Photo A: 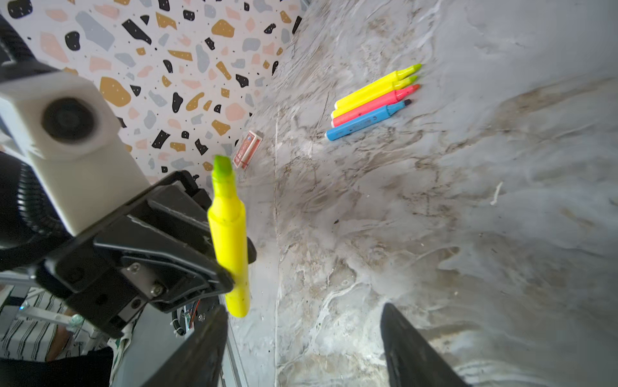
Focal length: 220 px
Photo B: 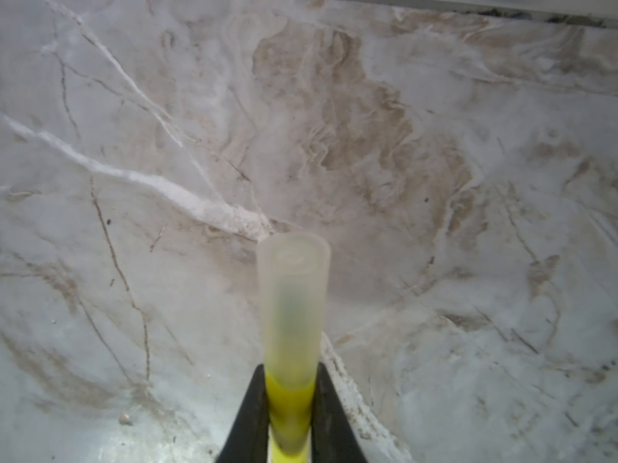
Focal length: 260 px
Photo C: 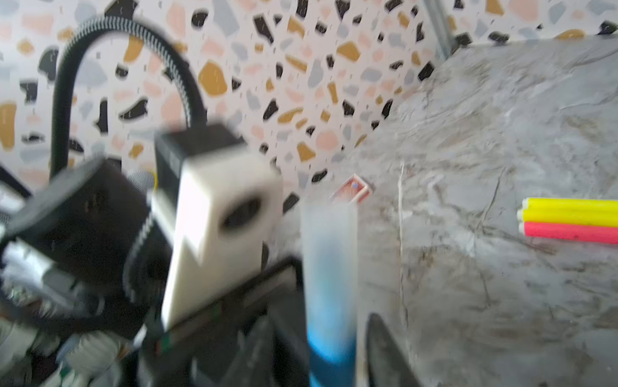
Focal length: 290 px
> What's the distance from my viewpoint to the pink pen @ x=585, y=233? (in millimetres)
Roughly 283 mm.
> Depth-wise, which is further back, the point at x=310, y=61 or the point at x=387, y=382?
I'd go with the point at x=310, y=61.
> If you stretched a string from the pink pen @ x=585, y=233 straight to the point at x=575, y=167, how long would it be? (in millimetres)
Around 100 mm, point to point.
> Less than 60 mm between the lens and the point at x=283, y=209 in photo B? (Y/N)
N
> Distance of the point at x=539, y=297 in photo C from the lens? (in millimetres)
Roughly 285 mm.
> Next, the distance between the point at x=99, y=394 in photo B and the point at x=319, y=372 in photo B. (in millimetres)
Looks like 123 mm.
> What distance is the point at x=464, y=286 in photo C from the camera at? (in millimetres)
Estimated at 334 mm.
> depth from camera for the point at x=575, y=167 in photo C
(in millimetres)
About 338 mm from the camera.
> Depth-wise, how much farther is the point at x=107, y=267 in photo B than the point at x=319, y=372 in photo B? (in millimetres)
I'd say 42 mm.
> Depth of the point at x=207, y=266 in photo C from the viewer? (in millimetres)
Depth: 129 mm.
